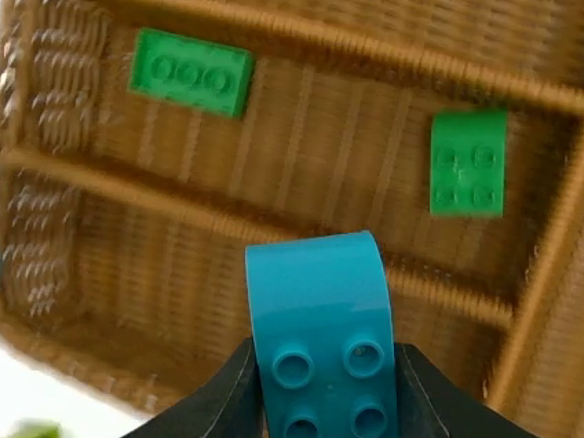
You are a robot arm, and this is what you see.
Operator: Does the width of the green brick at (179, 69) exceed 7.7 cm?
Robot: No
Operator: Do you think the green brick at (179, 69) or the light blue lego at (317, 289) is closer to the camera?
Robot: The light blue lego
